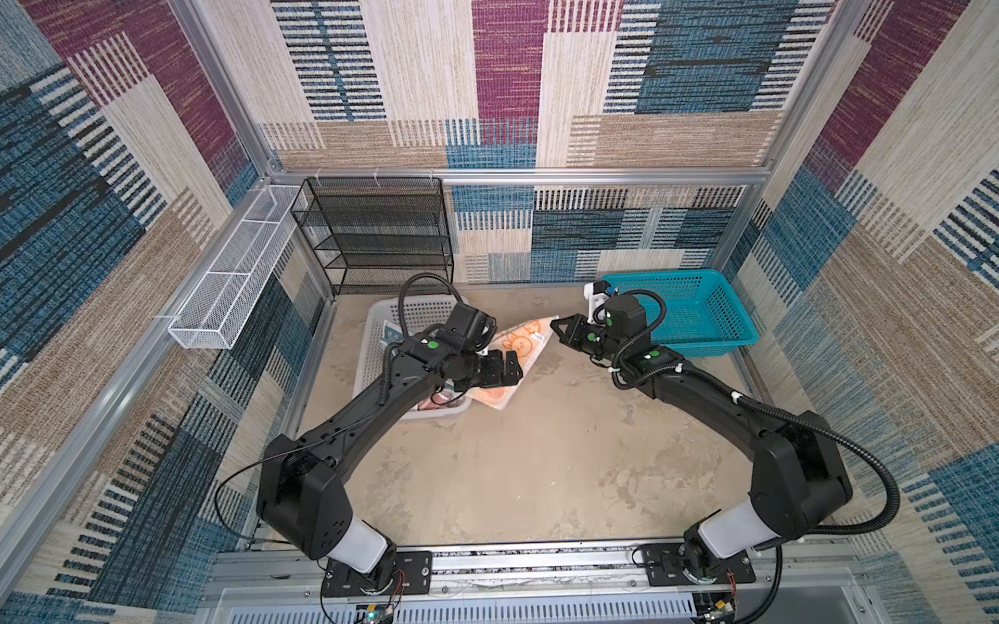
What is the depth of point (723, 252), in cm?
114.8
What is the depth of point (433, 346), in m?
0.58
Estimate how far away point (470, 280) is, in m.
1.25
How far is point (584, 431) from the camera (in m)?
0.93
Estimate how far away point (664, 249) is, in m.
1.18
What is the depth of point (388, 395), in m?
0.51
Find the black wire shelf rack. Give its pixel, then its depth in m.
(392, 238), 1.130 m
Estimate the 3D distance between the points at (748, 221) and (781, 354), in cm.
36.3
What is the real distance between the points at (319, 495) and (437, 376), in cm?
21.6
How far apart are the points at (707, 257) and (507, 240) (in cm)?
61.4
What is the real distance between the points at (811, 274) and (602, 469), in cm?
61.6
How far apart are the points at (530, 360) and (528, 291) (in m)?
0.43
